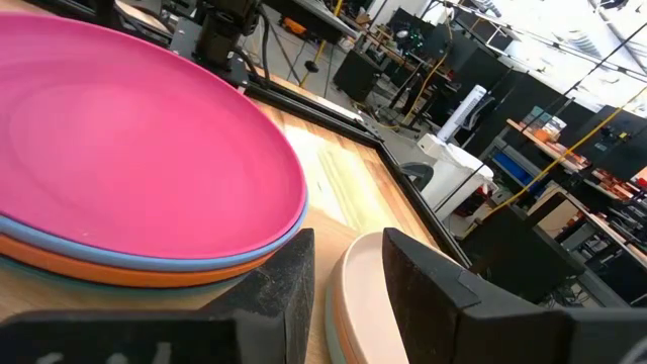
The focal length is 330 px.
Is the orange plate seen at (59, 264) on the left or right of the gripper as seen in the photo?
Easy: left.
